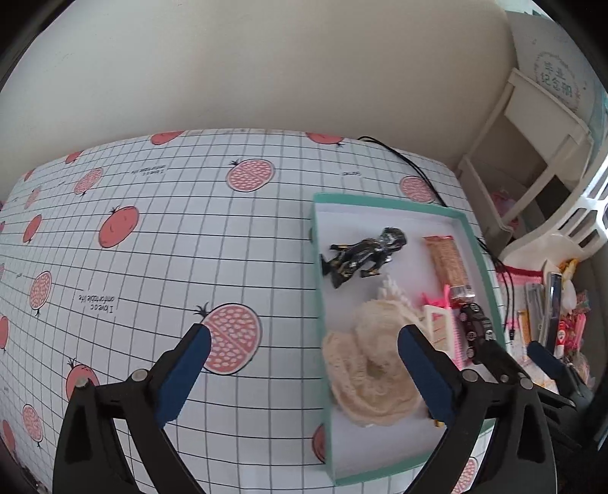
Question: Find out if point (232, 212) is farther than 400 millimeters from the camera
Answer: No.

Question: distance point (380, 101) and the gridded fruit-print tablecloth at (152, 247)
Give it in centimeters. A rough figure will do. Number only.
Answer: 44

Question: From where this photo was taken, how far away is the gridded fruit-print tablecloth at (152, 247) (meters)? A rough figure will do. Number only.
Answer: 0.22

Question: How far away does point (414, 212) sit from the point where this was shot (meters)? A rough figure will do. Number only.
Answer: 0.27

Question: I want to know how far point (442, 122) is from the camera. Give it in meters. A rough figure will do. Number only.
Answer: 0.35

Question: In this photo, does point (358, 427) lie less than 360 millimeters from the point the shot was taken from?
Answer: Yes.

